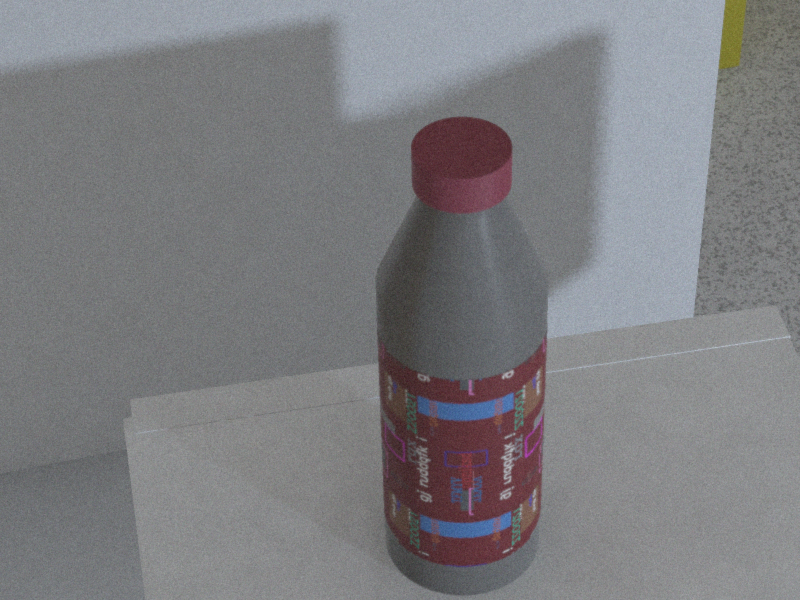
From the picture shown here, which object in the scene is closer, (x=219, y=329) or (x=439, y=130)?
(x=439, y=130)

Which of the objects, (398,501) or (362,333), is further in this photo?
(362,333)

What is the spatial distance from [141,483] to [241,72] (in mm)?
313

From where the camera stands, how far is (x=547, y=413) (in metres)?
0.77

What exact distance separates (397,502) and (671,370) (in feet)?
0.48

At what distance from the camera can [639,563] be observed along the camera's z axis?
71.5 cm

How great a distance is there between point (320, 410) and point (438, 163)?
0.629 feet

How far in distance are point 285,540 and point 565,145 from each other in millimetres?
418

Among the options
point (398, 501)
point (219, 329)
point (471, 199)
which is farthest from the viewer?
point (219, 329)

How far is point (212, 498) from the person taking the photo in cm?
74.2

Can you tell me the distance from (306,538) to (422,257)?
0.487ft

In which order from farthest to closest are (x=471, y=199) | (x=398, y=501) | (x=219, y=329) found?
(x=219, y=329) > (x=398, y=501) > (x=471, y=199)

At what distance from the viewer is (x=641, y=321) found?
1.19m

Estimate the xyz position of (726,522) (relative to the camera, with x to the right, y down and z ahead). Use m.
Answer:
(0.115, 0.078, 0.728)

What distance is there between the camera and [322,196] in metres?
1.07

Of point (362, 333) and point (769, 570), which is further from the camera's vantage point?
point (362, 333)

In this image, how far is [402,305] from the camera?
2.067 ft

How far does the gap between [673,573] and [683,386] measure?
92 millimetres

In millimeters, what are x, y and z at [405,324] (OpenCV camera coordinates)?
(2, 7, 631)

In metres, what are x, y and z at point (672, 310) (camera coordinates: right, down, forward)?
(0.157, 0.006, 1.190)

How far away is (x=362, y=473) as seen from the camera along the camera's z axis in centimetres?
74.9

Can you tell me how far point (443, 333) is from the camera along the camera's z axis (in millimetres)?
626

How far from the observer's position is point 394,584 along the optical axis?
711 mm
